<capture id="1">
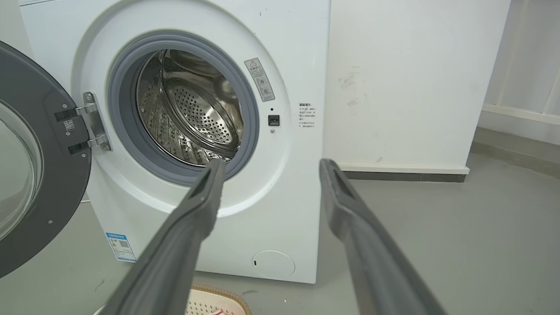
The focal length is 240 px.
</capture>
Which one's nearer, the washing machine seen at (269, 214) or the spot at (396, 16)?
The washing machine seen at (269, 214).
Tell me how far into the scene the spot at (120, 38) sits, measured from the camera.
444 millimetres.
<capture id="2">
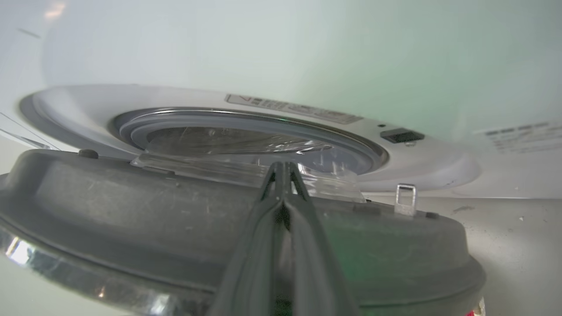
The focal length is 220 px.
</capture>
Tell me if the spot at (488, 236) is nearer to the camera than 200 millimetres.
No.
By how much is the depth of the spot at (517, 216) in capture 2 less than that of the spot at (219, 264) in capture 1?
254 millimetres.
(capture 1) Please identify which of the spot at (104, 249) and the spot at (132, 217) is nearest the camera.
The spot at (132, 217).
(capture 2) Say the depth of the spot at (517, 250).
407 millimetres.
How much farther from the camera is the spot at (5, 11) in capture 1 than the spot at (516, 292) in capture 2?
463 millimetres.
